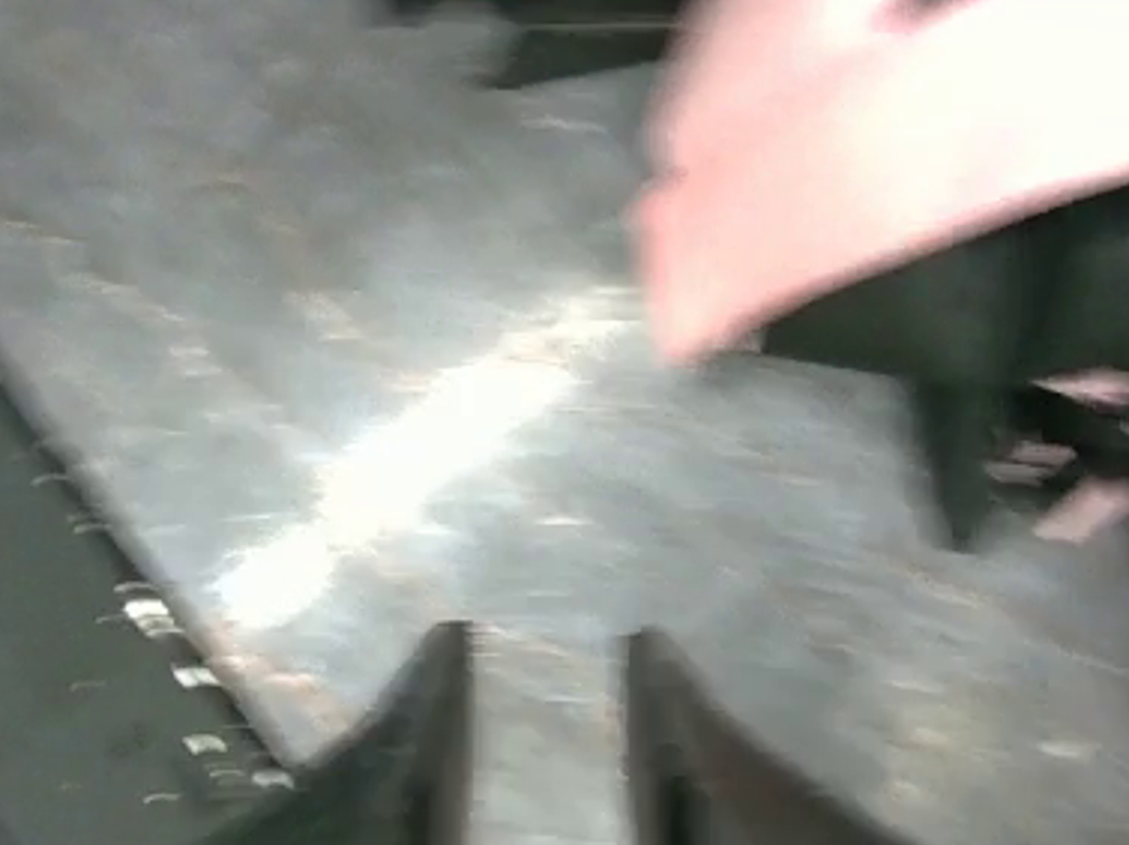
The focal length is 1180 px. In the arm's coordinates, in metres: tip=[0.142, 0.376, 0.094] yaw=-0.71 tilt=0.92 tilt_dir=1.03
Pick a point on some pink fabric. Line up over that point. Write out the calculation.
Pink fabric: at (846, 130)
Going straight down, the gripper lands at: (637, 615)
Error right in the image ≈ 0.039 m
Error up in the image ≈ 0.070 m
Image right, in the arm's axes = (cos(yaw), sin(yaw)) = (cos(-0.71), sin(-0.71)) = (0.758, -0.652)
Image up, in the arm's axes = (-sin(yaw), cos(yaw)) = (0.652, 0.758)
Move = error right * image right + error up * image up = 0.039 * (0.758, -0.652) + 0.070 * (0.652, 0.758) = (0.075, 0.028) m
Goal = tip + move = (0.142, 0.376) + (0.075, 0.028) = (0.217, 0.404) m
Distance to move = sqrt(0.075^2 + 0.028^2) = 0.080 m
Lined up already (within 0.02 m)? 0.080 >= 0.02, so no
